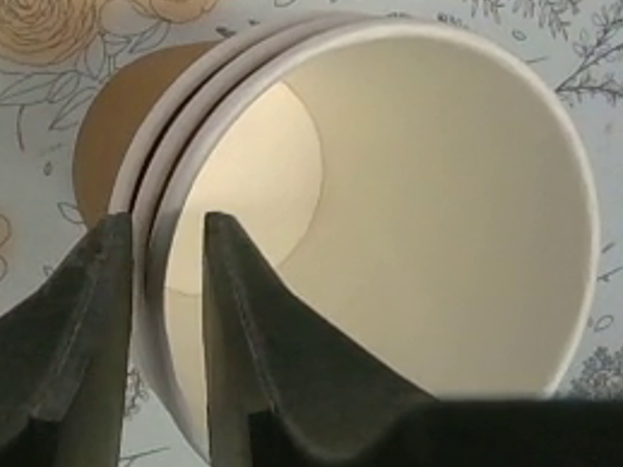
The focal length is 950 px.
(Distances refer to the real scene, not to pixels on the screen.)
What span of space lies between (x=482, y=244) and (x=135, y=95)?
0.315ft

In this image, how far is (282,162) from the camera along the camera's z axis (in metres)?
0.22

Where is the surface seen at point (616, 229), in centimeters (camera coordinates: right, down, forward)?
(10.6, -0.2, 35.4)

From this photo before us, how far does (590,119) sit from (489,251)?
154 mm

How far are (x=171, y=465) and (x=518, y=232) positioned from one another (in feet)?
0.48

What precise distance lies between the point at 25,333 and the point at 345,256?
0.13 meters

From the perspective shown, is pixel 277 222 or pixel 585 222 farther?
pixel 277 222

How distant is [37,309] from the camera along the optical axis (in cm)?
10.0

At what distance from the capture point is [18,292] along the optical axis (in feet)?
0.84

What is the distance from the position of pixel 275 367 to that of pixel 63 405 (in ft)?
0.07

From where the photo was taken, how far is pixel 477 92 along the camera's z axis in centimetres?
18.9

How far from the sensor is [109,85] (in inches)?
9.93

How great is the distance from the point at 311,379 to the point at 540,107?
0.12 metres

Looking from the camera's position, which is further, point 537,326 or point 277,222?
point 277,222

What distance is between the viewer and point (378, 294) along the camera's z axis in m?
0.21

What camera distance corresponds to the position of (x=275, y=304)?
105mm

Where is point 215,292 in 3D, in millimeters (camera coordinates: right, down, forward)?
(-12, 7, 114)

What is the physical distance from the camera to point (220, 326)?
105mm

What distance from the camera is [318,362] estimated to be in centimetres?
9.0

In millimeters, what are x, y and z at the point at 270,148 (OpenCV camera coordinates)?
(-10, -20, 221)

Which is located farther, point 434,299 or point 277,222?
point 277,222
